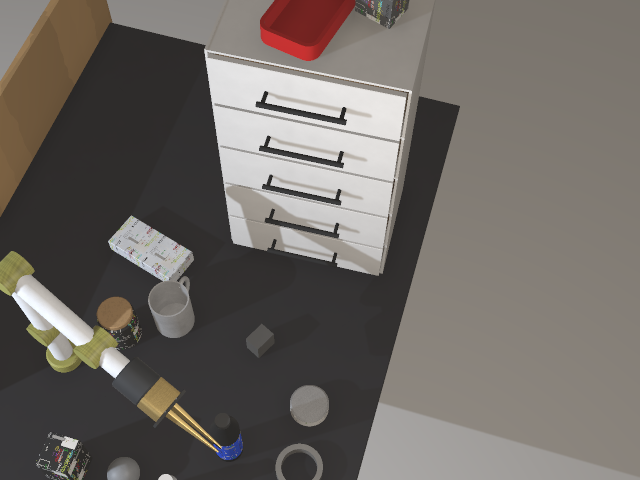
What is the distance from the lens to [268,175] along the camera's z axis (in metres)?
1.832

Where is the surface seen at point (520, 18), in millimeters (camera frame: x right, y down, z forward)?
(850, -939, 3736)

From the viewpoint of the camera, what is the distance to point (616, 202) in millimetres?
3280

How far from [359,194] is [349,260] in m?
0.287

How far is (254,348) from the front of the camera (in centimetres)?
195.9

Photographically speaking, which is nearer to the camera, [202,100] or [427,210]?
[427,210]

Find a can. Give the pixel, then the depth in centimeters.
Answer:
(309, 405), 189.8 centimeters

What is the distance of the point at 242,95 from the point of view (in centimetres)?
162.3

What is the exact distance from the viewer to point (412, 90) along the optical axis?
5.001ft

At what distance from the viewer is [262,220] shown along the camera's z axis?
1998 millimetres

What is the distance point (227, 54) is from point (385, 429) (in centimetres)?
163.0

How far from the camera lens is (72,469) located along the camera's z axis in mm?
1763

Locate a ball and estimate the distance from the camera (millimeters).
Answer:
(123, 469), 1792 millimeters

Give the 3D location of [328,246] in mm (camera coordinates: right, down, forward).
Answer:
(20, 15, 2027)

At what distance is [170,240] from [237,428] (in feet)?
1.747

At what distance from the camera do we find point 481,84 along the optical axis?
11.657ft

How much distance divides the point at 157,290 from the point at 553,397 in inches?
59.79

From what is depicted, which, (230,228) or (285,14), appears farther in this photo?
(230,228)

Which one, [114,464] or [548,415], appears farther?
[548,415]
